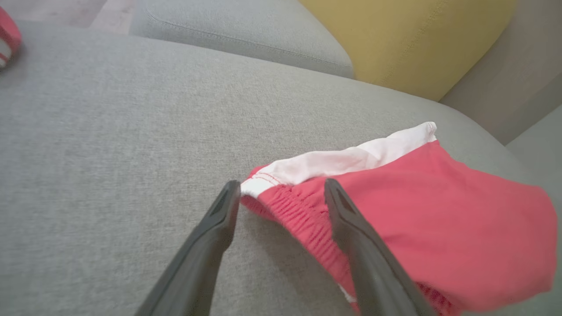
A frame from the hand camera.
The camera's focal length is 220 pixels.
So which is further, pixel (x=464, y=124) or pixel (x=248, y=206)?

Pixel (x=464, y=124).

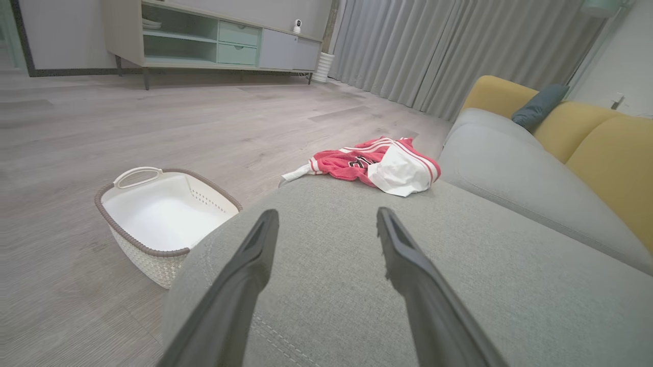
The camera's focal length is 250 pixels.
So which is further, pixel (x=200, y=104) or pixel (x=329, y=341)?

Pixel (x=200, y=104).

